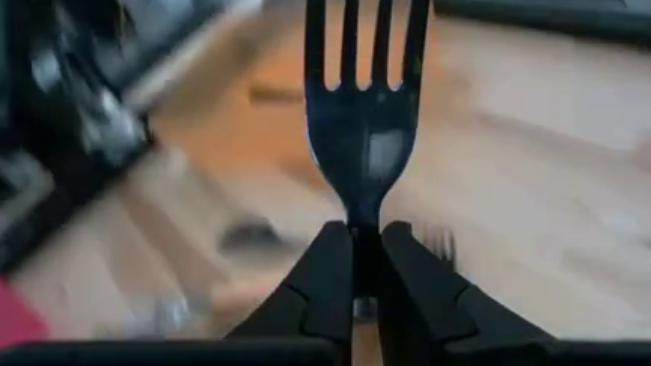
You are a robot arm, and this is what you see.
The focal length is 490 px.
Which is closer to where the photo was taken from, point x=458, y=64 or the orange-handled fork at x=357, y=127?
The orange-handled fork at x=357, y=127.

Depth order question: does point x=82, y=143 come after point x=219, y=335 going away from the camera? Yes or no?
Yes.

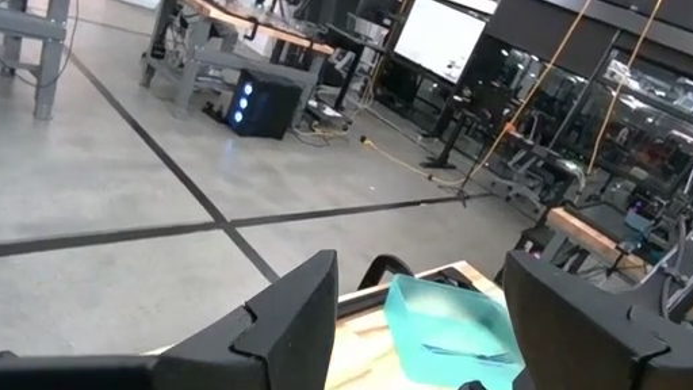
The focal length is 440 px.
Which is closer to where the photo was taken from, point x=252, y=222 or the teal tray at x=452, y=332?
The teal tray at x=452, y=332.

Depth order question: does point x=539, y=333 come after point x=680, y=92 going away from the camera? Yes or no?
No.

